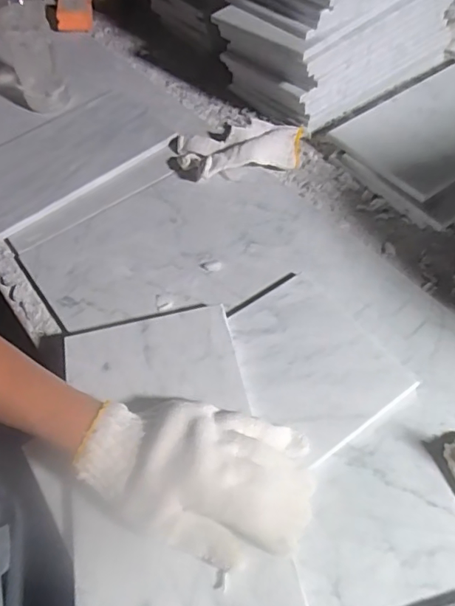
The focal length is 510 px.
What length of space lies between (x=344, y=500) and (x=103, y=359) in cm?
23.3

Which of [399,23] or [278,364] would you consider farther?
[399,23]

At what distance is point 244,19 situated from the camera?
0.63 meters

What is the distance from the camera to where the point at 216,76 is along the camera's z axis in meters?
0.76

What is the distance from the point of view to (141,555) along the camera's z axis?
0.37 meters

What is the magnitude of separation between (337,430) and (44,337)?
0.977 ft

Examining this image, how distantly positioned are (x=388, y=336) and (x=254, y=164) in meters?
0.27

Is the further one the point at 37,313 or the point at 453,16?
the point at 453,16

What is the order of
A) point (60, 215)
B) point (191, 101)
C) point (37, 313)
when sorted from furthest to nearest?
point (191, 101), point (60, 215), point (37, 313)

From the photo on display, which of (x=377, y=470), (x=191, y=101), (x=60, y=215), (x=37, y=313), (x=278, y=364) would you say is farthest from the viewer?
(x=191, y=101)

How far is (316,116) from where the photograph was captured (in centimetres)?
66.0

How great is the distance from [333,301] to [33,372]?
28.4 centimetres

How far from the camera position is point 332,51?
0.59 meters

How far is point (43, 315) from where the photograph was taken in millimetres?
528

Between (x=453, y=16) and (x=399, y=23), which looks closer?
(x=399, y=23)

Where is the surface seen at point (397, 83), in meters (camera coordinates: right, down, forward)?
(0.253, -0.327, 0.739)

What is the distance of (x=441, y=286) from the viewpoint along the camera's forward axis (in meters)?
0.52

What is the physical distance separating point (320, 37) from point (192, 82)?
0.794 ft

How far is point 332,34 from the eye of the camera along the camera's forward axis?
59.6 cm

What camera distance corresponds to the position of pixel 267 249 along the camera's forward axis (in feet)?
1.80

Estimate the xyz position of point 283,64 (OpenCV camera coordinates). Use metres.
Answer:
(0.069, -0.297, 0.611)

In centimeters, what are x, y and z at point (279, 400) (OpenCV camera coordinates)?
(4.4, 8.2, 44.0)

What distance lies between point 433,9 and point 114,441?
0.72 metres
